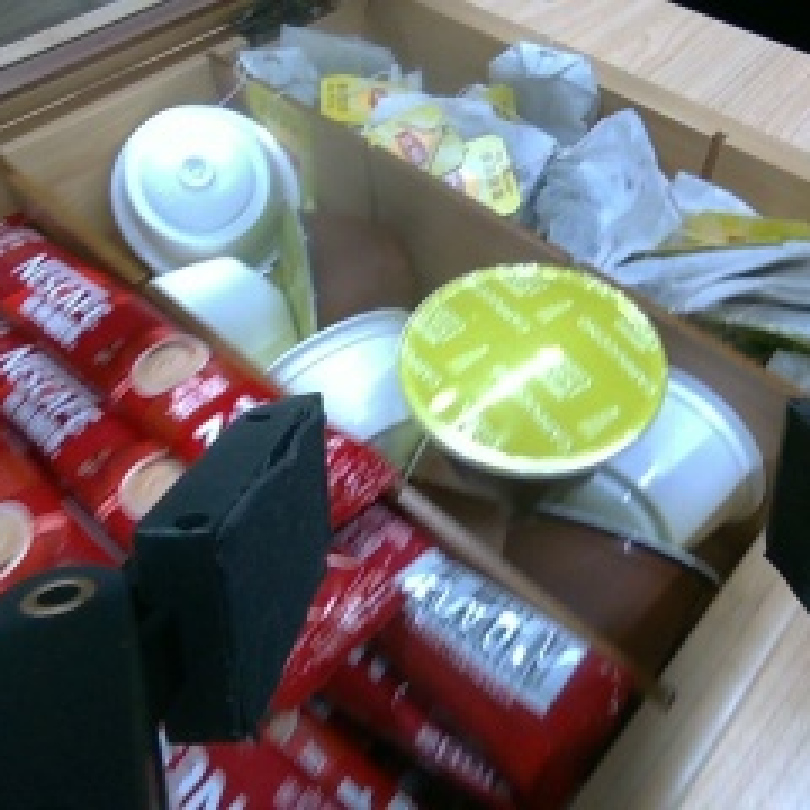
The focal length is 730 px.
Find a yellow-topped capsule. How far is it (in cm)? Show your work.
Position in the image: (534, 366)
Opposite edges: (399, 371), (666, 371)
Span in the image = 666 − 399 = 267 px
Real span ≈ 5.2 cm
Distance = focal length × real span ÷ span in the image = 730 × 5.2 ÷ 267 = 14.2 cm
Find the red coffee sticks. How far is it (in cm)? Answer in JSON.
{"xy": [35, 389], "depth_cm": 15.3}
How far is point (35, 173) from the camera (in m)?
0.198
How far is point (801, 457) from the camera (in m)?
0.091
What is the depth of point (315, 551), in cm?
9.0
